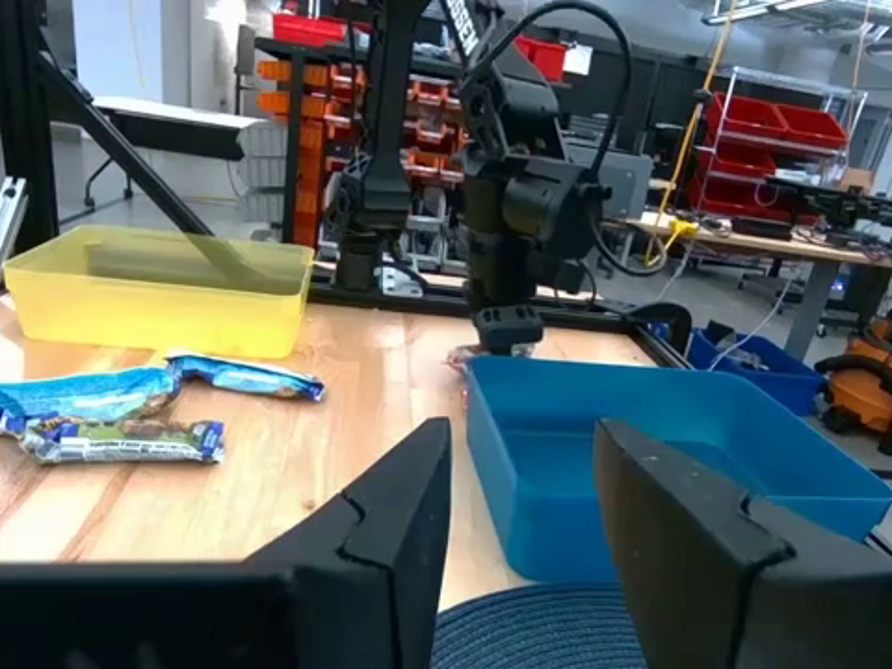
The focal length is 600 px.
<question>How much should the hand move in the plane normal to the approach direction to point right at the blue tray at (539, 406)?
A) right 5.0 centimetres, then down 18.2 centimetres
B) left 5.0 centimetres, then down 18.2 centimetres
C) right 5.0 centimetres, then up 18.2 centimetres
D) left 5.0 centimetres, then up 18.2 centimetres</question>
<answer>A</answer>
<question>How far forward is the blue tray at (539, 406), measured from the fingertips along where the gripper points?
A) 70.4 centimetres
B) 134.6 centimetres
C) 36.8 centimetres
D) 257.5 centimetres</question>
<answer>C</answer>
